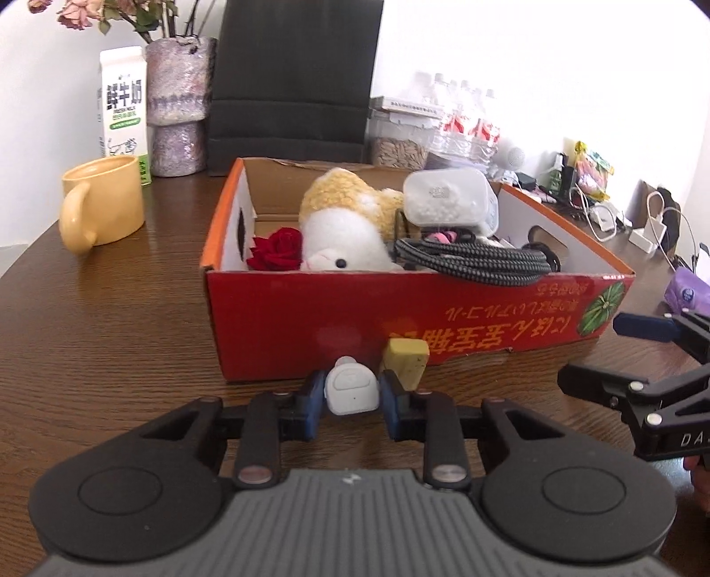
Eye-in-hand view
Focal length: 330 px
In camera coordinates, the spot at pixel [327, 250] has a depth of 19.7 centimetres.
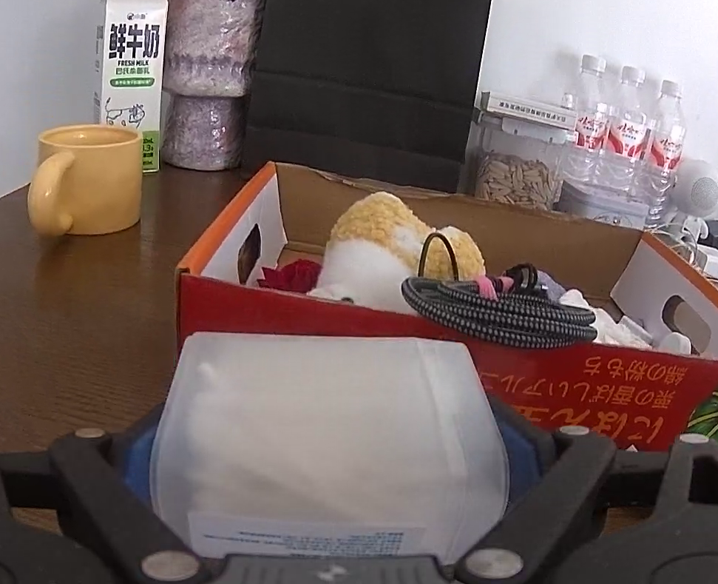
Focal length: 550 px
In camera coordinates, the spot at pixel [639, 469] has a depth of 8.9 centimetres.
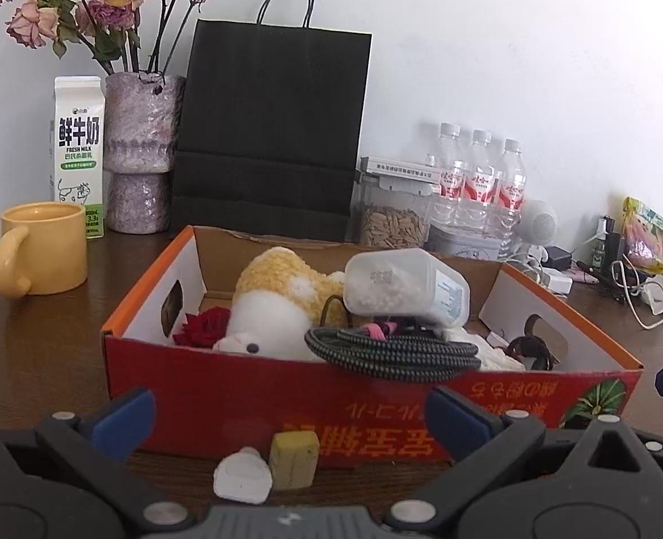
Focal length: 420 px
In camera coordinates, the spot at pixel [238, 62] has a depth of 53.3 centimetres.
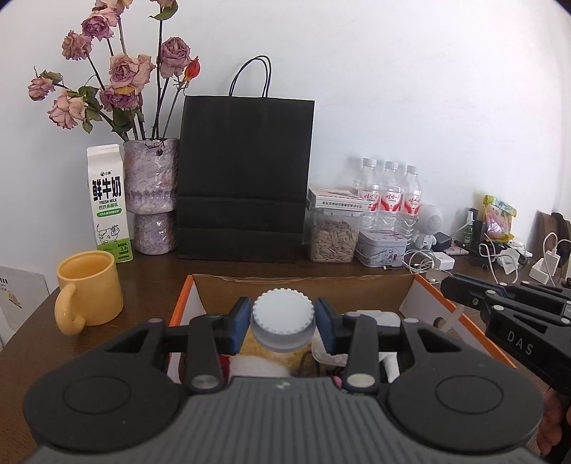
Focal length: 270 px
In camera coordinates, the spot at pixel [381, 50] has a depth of 51.8 centimetres.
